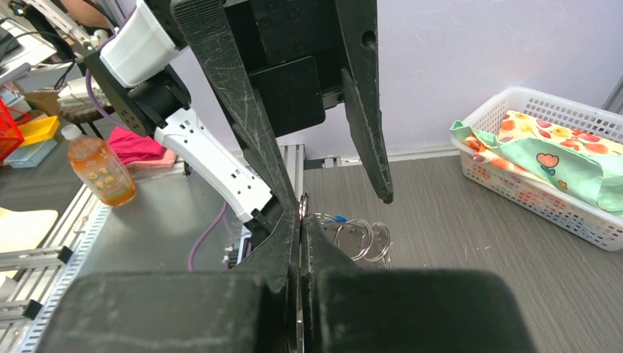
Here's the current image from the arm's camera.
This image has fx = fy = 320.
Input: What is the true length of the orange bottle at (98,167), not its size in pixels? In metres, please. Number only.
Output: 0.203
